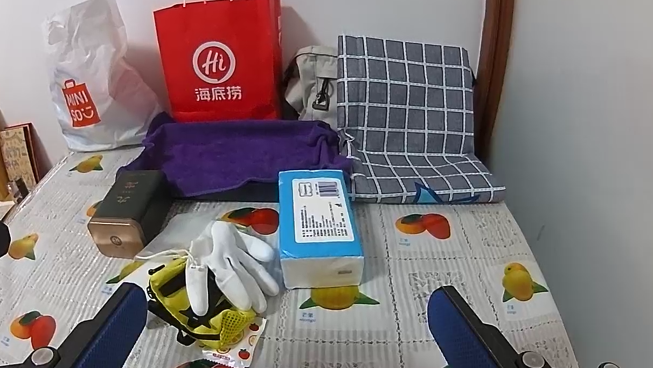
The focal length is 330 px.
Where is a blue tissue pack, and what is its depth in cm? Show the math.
Location: (318, 237)
Edges: (278, 229), (355, 226)
Apparent size = sqrt((355 - 278)^2 + (229 - 226)^2) = 77 px
Actual size: about 8.5 cm
Depth = focal length * actual size / apparent size = 330 * 8.5 / 77 = 36.4 cm
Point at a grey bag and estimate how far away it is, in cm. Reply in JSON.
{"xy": [312, 78], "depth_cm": 61.6}
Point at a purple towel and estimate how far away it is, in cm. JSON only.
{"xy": [201, 156], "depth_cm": 59.9}
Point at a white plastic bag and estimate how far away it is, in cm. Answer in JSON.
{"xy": [105, 105], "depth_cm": 55.5}
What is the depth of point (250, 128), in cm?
64.1
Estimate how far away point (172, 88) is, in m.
0.63
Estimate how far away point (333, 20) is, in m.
0.64
